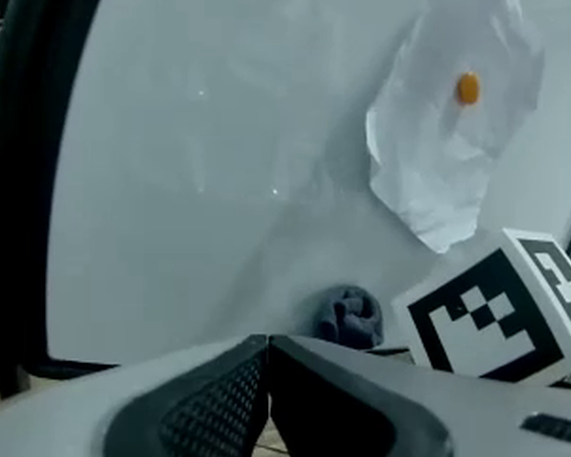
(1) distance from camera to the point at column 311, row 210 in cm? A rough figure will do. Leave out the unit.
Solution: 20
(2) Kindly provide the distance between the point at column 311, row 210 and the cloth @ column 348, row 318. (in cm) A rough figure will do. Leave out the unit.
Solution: 9
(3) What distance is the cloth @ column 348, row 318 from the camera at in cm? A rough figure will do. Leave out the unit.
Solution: 22
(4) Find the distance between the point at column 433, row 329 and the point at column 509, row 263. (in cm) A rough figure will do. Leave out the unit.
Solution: 5
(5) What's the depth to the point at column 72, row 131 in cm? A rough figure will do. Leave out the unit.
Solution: 12
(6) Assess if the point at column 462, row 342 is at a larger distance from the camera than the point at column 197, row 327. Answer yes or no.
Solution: no
